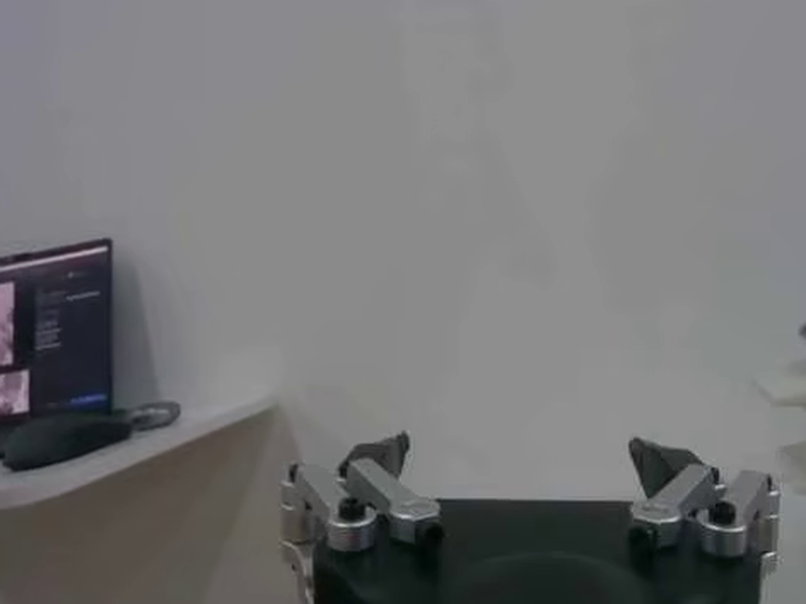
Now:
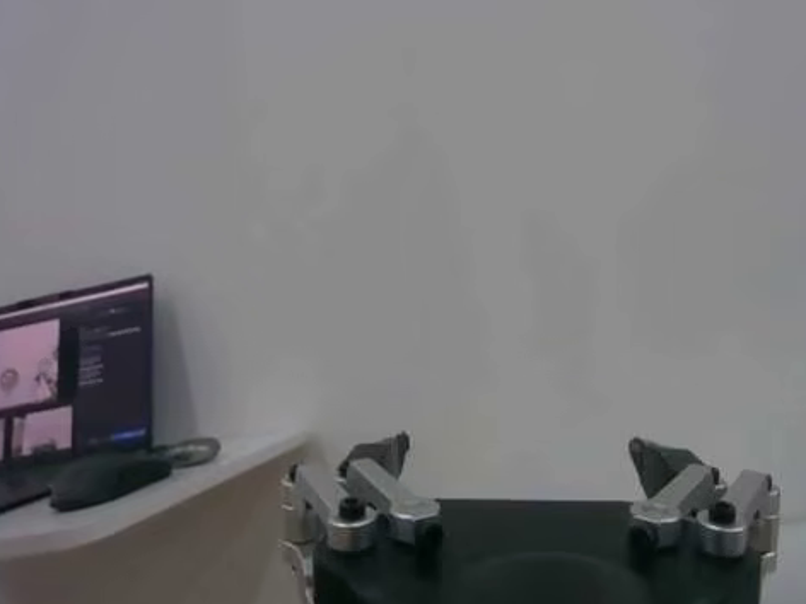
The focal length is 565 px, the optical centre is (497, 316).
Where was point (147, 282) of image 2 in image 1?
[106, 246]
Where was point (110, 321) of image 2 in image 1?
[68, 285]
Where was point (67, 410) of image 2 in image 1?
[24, 374]
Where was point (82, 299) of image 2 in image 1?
[39, 262]
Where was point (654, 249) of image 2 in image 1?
[615, 223]
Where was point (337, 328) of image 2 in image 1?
[301, 295]
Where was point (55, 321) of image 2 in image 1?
[10, 284]
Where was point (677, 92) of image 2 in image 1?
[641, 67]
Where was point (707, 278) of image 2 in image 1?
[666, 253]
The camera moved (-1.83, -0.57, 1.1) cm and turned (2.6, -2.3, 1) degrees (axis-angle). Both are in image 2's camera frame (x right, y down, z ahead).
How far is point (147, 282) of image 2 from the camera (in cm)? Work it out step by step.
In image 1: (106, 246)
Lens distortion: small
Corrected for the turn = (106, 246) rotated by (-2.6, 2.3, -1) degrees = (139, 280)
Disparity in x = 139 - 147 = -8 px, too small to triangulate
Depth by eye ≈ 82.0 cm
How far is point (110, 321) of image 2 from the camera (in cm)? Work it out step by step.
In image 1: (68, 285)
Lens distortion: small
Corrected for the turn = (68, 285) rotated by (-2.6, 2.3, -1) degrees = (103, 318)
Disparity in x = 103 - 110 = -7 px, too small to triangulate
Depth by eye ≈ 82.0 cm
